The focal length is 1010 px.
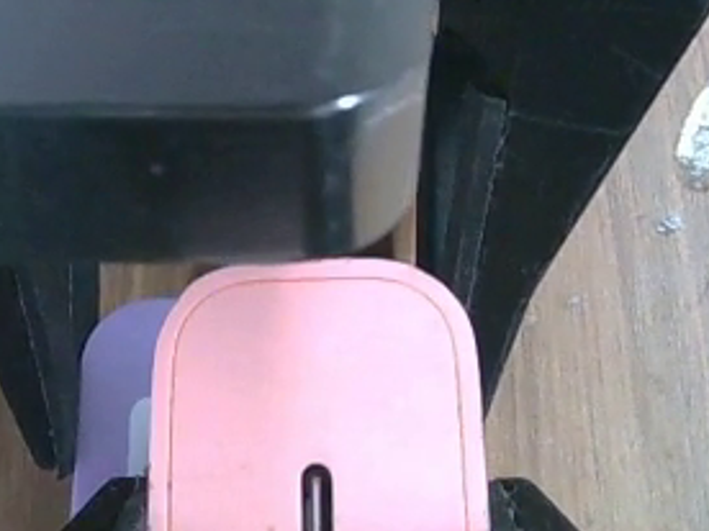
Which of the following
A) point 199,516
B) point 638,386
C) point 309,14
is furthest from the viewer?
point 638,386

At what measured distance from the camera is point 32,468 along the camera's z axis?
167mm

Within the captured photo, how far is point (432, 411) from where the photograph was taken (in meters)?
0.083

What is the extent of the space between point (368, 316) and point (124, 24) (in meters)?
0.050

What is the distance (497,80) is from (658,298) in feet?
0.294

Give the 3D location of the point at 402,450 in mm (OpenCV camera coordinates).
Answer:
(4, 15, 83)

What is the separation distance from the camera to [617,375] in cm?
17.3

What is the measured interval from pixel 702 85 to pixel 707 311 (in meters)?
0.043

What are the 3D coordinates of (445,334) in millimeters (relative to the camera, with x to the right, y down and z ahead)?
(8, 6, 85)

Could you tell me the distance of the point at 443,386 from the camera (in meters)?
0.084

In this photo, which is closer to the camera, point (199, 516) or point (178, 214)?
point (178, 214)

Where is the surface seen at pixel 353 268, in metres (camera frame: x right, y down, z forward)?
(0.000, 0.000, 0.086)

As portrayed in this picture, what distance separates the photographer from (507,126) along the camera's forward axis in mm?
103

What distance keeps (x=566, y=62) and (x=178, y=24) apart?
0.205 ft

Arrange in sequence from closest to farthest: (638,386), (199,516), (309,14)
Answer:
(309,14), (199,516), (638,386)

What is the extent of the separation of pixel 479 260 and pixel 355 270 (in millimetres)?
35

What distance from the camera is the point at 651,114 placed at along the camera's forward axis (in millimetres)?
185

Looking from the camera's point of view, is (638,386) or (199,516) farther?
(638,386)

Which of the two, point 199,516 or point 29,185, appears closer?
point 29,185

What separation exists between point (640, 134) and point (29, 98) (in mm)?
159

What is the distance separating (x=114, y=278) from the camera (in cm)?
17.6

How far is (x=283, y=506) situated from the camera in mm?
82

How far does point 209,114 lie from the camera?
0.137 ft
